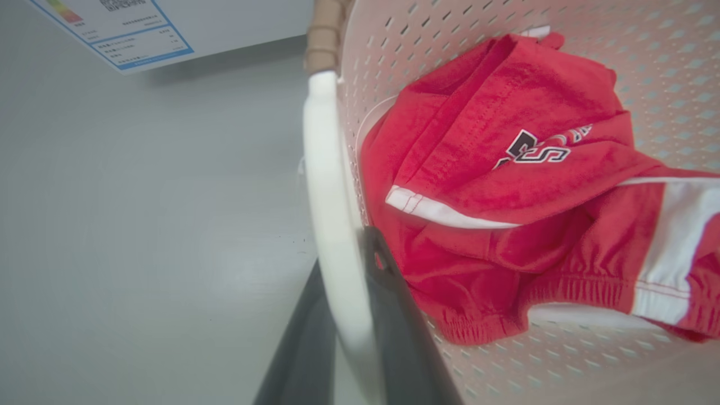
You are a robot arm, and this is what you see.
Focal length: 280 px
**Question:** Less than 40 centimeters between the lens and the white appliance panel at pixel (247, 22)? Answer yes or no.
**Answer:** Yes.

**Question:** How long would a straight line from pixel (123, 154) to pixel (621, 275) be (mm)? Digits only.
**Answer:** 352

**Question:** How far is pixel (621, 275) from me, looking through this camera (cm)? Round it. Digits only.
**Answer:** 13

